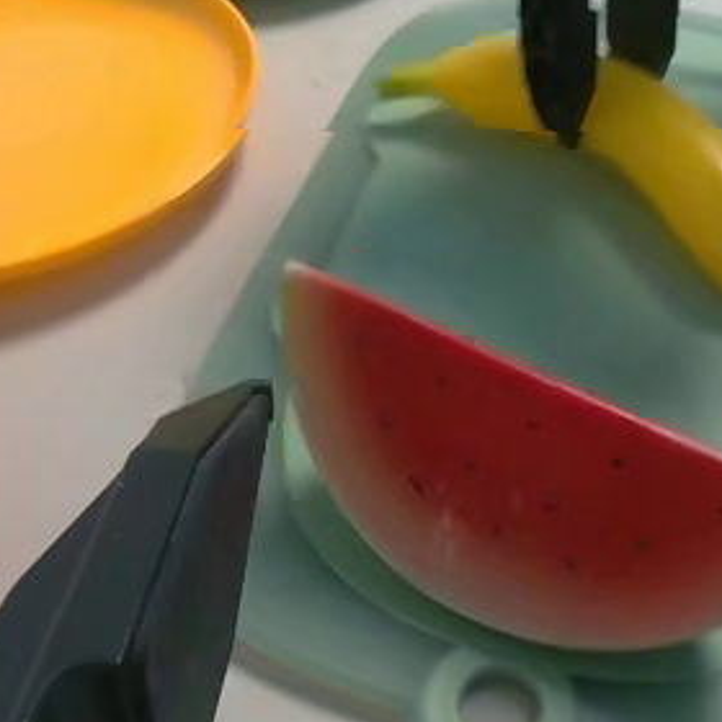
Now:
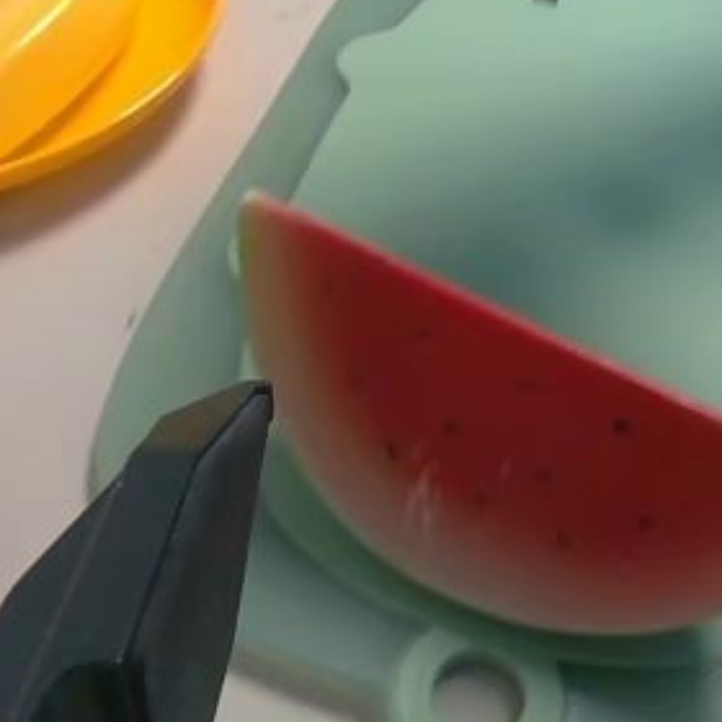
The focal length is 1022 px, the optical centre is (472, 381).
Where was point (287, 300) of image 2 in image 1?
[324, 356]
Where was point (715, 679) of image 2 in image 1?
[715, 691]
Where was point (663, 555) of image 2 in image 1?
[660, 576]
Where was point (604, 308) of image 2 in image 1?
[613, 353]
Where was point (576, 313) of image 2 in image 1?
[587, 359]
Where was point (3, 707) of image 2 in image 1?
on the gripper
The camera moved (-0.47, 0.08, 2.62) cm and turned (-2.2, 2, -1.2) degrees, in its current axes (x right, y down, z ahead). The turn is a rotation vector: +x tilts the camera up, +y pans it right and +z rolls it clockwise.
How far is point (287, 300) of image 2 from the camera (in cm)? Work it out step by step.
Match in image 1: (324, 356)
Lens distortion: small
Without the rotation = (324, 356) rotated by (2.2, -2, 1.2) degrees = (288, 313)
Parallax in y = 313 − 300 = 13 px
Pixels from centre = 313 − 381 = -68 px
Depth = (focal length × move down − pixels from centre × move ahead) / parallax = (1022 × 0.08 − (-68) × 2.62) / 13 = (81.76 − (-178.16)) / 13 = 259.92 / 13 = 20.0 cm
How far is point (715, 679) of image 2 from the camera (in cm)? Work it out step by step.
Match in image 1: (715, 691)
Lens distortion: small
Without the rotation = (715, 691) rotated by (2.2, -2, 1.2) degrees = (669, 651)
Parallax in x = 669 − 715 = -46 px
Pixels from centre = 669 − 472 = 197 px
Depth = (focal length × move right − pixels from centre × move ahead) / parallax = (1022 × (-0.47) − 197 × 2.62) / (-46) = (-480.34 − 516.14) / (-46) = -996.48 / (-46) = 21.7 cm
